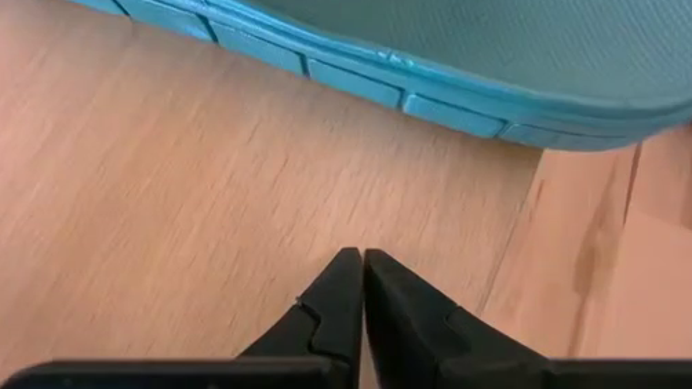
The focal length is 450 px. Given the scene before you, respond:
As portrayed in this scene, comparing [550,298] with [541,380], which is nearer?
[541,380]

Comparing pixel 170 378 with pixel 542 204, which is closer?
pixel 170 378

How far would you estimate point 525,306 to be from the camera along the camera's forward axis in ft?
0.864

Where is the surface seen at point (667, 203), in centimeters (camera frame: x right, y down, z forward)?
(19.9, 0.5, 28.6)

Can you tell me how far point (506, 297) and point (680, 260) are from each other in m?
0.111

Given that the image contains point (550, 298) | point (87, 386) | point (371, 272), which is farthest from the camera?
point (550, 298)

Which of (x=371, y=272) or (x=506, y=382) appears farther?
(x=371, y=272)

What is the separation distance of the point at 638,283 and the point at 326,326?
0.273m

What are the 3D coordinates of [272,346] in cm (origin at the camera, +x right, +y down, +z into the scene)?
(-1.0, 2.1, 6.0)

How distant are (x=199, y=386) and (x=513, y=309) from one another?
0.846 feet

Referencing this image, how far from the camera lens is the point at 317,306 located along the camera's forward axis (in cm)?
7.3

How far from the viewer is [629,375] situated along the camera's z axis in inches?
1.41

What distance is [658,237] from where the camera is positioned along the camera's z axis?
0.280 metres

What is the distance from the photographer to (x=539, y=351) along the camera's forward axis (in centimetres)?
25.9

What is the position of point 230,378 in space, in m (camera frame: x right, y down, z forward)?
(-0.009, 0.014, 0.034)

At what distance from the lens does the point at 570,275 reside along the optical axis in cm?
27.0

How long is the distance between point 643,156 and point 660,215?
0.126ft

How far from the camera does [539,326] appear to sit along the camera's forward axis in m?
0.262

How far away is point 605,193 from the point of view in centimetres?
28.3

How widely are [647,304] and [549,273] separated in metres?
0.060

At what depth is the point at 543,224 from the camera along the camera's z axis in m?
0.275

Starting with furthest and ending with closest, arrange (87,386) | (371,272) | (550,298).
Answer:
(550,298) > (371,272) > (87,386)

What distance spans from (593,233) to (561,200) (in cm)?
2.7
